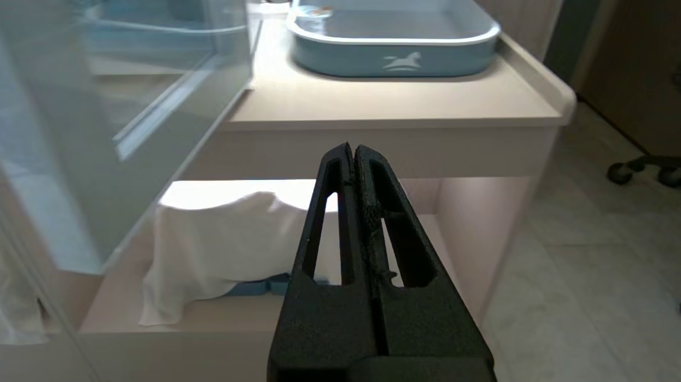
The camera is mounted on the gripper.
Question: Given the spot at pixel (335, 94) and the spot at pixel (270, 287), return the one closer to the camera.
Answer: the spot at pixel (335, 94)

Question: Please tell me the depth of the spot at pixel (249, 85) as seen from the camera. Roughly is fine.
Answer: 24in

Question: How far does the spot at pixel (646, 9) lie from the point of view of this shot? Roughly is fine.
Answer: 80in

